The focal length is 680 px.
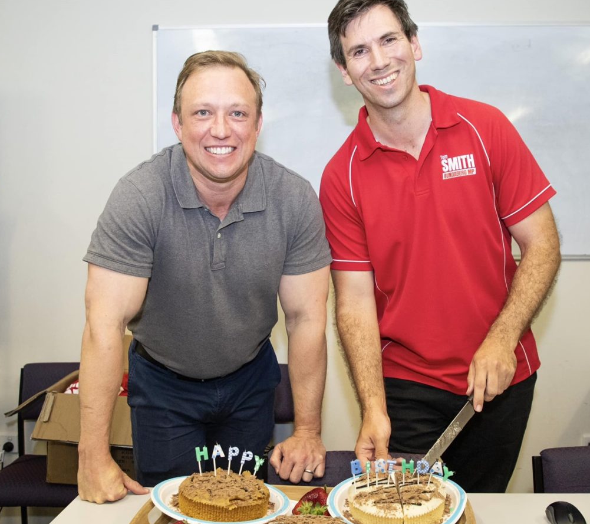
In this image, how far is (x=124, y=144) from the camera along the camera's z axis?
3214 mm

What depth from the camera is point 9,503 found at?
103 inches

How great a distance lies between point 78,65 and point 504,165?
7.03 ft

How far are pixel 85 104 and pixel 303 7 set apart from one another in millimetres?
1109

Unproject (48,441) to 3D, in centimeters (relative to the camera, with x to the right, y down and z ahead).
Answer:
(-93, 68, 259)

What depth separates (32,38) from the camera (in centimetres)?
322

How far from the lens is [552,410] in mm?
3182

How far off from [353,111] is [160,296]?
5.57 feet

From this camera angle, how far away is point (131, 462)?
264cm

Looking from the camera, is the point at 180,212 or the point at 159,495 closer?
the point at 159,495

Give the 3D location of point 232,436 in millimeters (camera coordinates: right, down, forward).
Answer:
(-177, 494, 1942)

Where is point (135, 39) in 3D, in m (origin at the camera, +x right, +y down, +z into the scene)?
(-0.74, -1.03, 3.18)

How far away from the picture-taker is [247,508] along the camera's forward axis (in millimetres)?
1333

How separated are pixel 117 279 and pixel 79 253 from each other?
1.78 m

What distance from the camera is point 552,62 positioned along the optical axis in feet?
10.1

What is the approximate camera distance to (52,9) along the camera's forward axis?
10.5ft

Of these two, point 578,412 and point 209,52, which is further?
point 578,412

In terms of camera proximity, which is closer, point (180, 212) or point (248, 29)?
point (180, 212)

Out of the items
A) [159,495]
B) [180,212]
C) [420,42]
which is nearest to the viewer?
[159,495]

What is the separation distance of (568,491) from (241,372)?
35.7 inches

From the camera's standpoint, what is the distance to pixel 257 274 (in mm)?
1747

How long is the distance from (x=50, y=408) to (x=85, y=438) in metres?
1.15

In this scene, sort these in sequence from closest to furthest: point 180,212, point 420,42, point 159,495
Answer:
point 159,495
point 180,212
point 420,42
